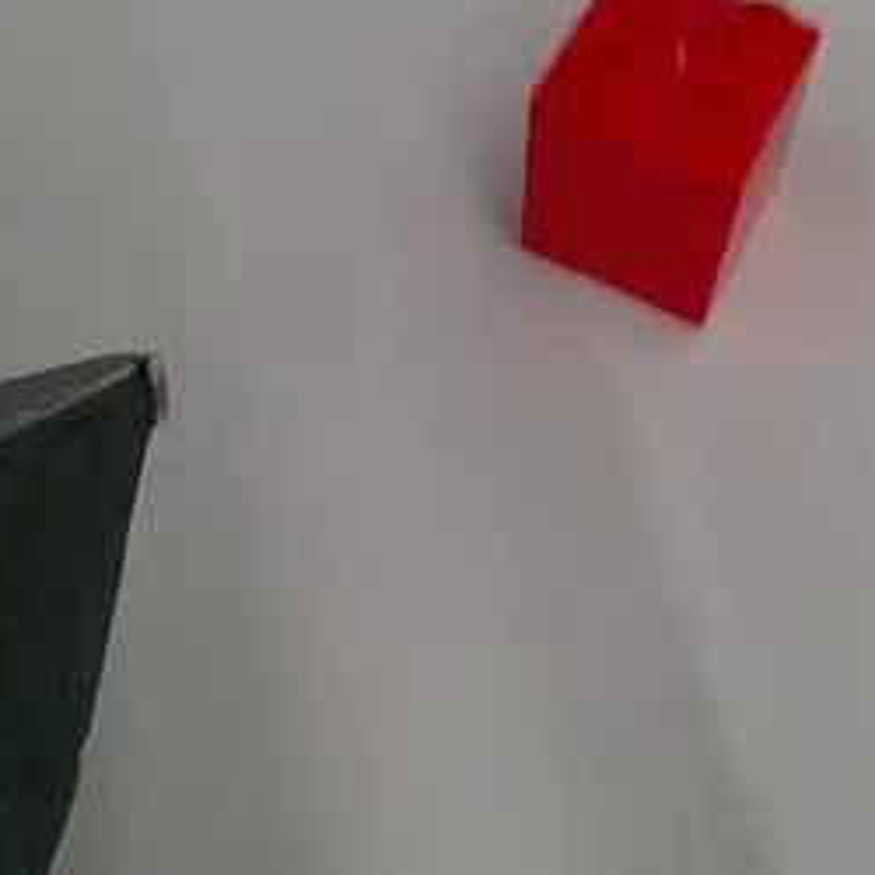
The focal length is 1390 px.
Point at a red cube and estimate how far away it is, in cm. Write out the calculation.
Pixel: (670, 127)
Endpoints: (541, 77), (765, 176)
Apparent size = sqrt((765 - 541)^2 + (176 - 77)^2) = 245 px
Physical size ≈ 3.3 cm
Distance from the camera = focal length * physical size / apparent size = 1390 * 3.3 / 245 = 18.7 cm
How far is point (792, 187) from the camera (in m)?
0.228
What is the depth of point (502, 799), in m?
0.167
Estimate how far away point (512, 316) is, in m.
0.211
